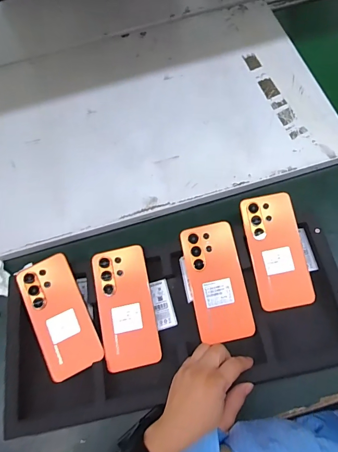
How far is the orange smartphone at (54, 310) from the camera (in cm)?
48.7
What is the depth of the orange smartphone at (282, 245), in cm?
51.6
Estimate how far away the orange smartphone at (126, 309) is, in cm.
49.1
